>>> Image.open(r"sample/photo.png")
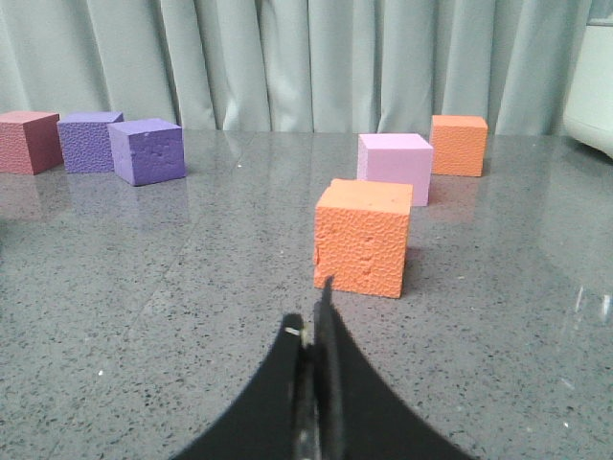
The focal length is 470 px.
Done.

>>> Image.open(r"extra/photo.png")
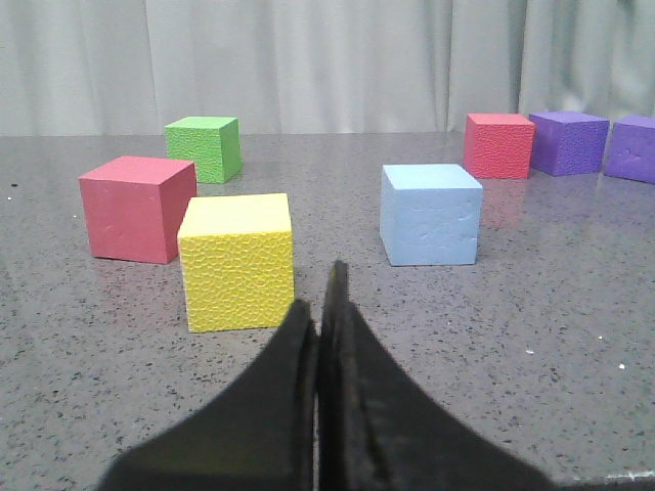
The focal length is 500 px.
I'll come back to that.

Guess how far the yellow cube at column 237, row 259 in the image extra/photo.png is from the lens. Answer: 0.270 meters
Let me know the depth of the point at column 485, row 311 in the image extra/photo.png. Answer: 0.303 meters
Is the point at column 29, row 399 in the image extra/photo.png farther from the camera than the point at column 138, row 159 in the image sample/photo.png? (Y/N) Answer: N
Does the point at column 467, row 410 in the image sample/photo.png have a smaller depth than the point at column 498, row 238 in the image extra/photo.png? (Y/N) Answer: Y
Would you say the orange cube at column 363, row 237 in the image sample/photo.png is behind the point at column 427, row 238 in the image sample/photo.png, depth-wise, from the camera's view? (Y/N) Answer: N
